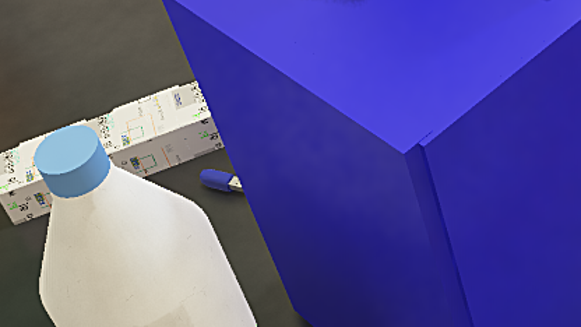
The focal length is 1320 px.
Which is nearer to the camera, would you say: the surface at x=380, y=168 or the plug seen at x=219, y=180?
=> the surface at x=380, y=168
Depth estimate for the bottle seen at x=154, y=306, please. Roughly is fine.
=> 616 millimeters
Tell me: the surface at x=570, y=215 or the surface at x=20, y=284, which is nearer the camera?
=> the surface at x=570, y=215
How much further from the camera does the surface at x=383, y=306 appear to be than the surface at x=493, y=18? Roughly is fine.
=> 117 millimeters
